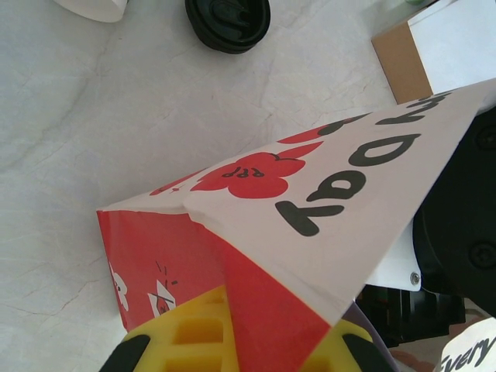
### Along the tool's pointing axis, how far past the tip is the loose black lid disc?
12 inches

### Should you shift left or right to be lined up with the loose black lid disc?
left

